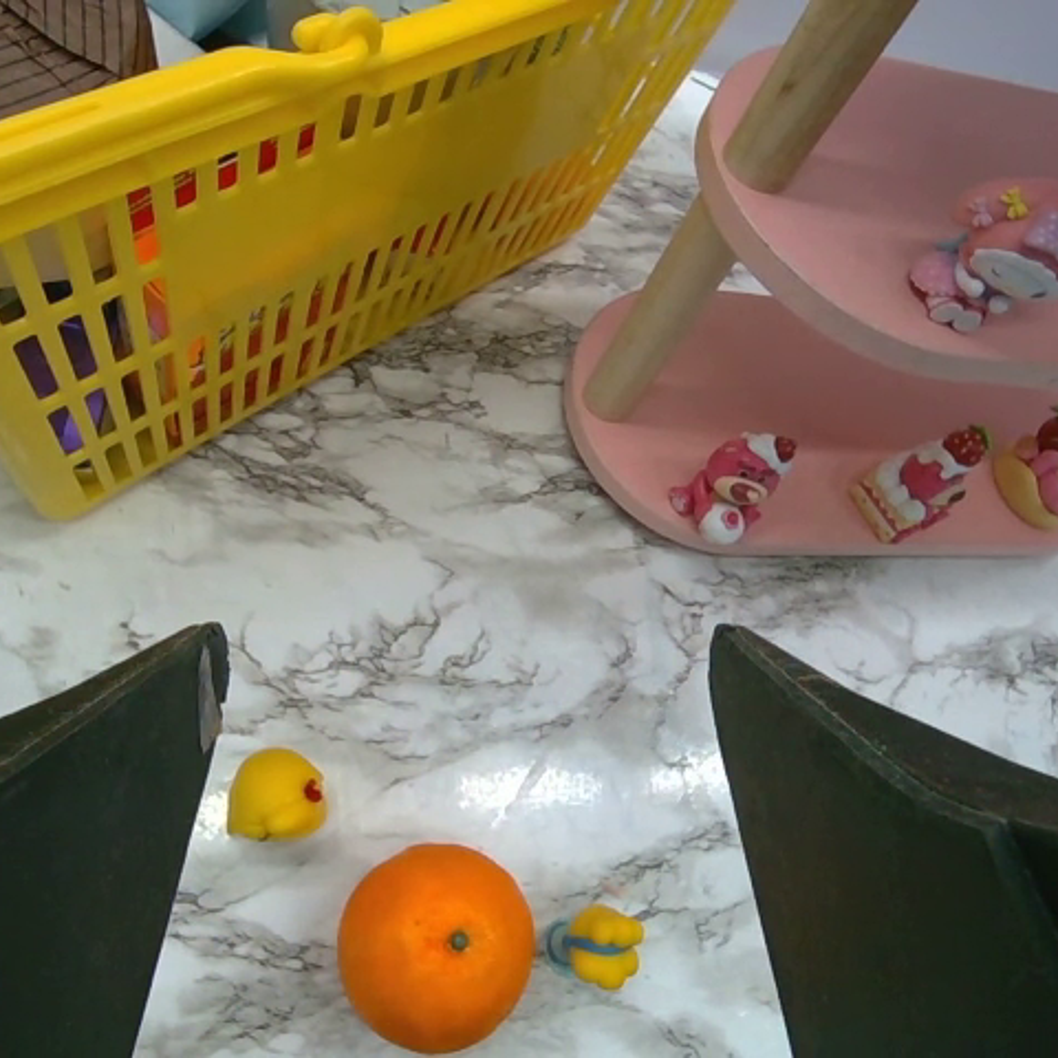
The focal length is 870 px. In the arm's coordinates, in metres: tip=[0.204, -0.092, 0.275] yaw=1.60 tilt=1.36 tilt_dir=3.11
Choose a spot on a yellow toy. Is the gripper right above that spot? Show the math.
Yellow toy: at (278, 803)
Going straight down, the gripper lands at: (325, 852)
Gap right in the picture ≈ -0.023 m
Gap up in the picture ≈ 0.010 m
Picture right, in the arm's axes = (cos(yaw), sin(yaw)) = (cos(1.60), sin(1.60)) = (-0.029, 1.000)
Picture up, in the arm's axes = (-sin(yaw), cos(yaw)) = (-1.000, -0.029)
Move = gap right * picture right + gap up * picture up = -0.023 * (-0.029, 1.000) + 0.010 * (-1.000, -0.029) = (-0.009, -0.023) m
New position = tip + move = (0.204, -0.092) + (-0.009, -0.023) = (0.195, -0.115) m
Distance to move = sqrt((-0.009)^2 + (-0.023)^2) = 0.025 m
Lined up (within 0.02 m)? 0.025 >= 0.02, so no
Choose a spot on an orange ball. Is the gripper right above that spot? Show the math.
Orange ball: at (435, 926)
Going straight down, the gripper lands at: (325, 852)
Gap right in the picture ≈ 0.036 m
Gap up in the picture ≈ -0.034 m
Picture right, in the arm's axes = (cos(yaw), sin(yaw)) = (cos(1.60), sin(1.60)) = (-0.029, 1.000)
Picture up, in the arm's axes = (-sin(yaw), cos(yaw)) = (-1.000, -0.029)
Move = gap right * picture right + gap up * picture up = 0.036 * (-0.029, 1.000) + (-0.034) * (-1.000, -0.029) = (0.033, 0.037) m
New position = tip + move = (0.204, -0.092) + (0.033, 0.037) = (0.237, -0.055) m
Distance to move = sqrt(0.033^2 + 0.037^2) = 0.050 m
Lined up (within 0.02 m)? 0.050 >= 0.02, so no
